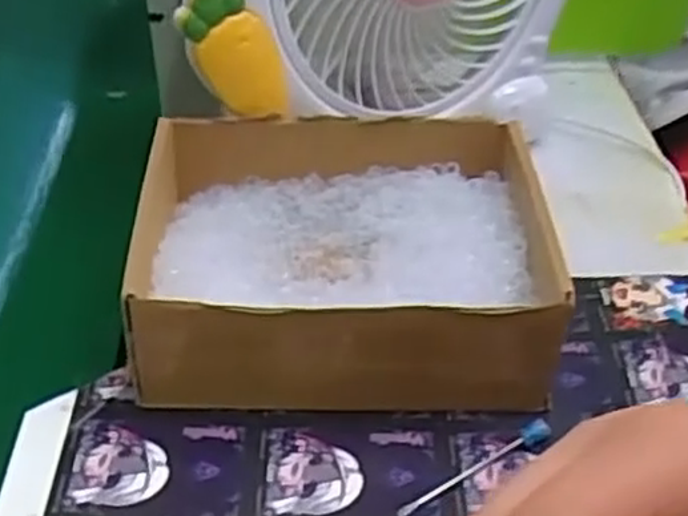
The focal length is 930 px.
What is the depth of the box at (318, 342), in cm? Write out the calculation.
Edge pixels: (121, 282), (572, 279)
Real size ≈ 25.0 cm
Apparent size = √((572 − 121)² + (282 − 279)²) = 451 px
Depth = focal length × real size / apparent size = 930 × 25.0 / 451 = 51.6 cm
